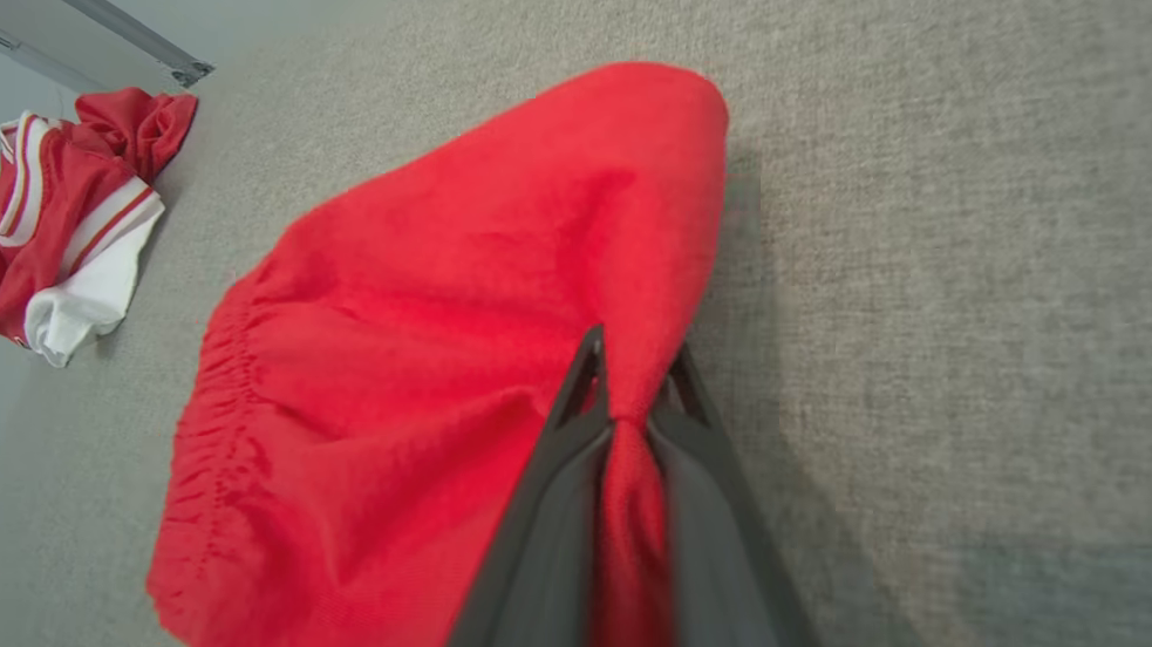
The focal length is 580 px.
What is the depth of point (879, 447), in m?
0.10
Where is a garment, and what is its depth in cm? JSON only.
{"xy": [50, 235], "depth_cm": 29.5}
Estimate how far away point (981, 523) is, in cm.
9.0
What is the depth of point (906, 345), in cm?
10.4
